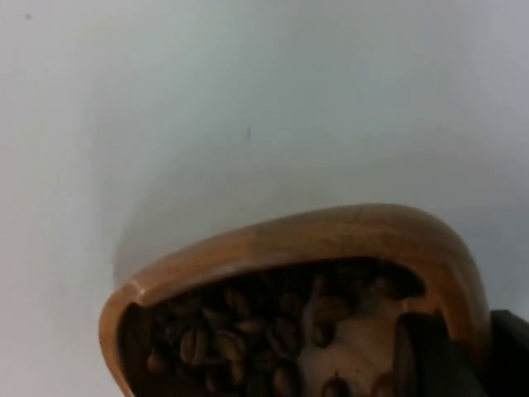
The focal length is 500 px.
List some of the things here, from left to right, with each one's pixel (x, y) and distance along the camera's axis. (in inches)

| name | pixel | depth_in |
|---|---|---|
| brown coffee bean | [156, 363] | 5.3 |
| brown coffee bean | [162, 313] | 5.2 |
| brown coffee bean | [188, 303] | 5.1 |
| brown coffee bean | [193, 344] | 5.2 |
| brown coffee bean | [216, 380] | 5.3 |
| brown coffee bean | [217, 318] | 5.1 |
| brown coffee bean | [230, 345] | 5.2 |
| brown coffee bean | [235, 299] | 5.1 |
| brown coffee bean | [237, 370] | 5.3 |
| brown coffee bean | [251, 325] | 5.1 |
| brown coffee bean | [267, 360] | 5.2 |
| brown coffee bean | [284, 337] | 5.2 |
| brown coffee bean | [290, 303] | 5.1 |
| brown coffee bean | [320, 281] | 4.9 |
| brown coffee bean | [322, 335] | 5.1 |
| brown coffee bean | [326, 308] | 5.0 |

